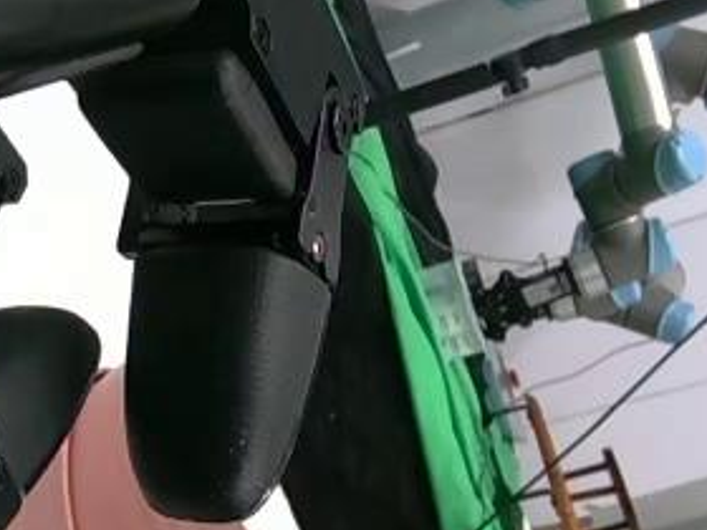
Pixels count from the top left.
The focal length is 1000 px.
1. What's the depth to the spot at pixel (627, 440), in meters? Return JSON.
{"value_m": 2.36}
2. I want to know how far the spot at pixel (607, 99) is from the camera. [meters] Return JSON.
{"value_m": 2.01}
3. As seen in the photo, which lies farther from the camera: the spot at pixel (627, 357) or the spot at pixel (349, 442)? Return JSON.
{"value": "spot at pixel (627, 357)"}
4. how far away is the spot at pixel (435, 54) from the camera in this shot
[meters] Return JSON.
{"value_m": 1.79}
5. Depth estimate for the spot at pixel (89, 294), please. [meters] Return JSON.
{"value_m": 0.48}
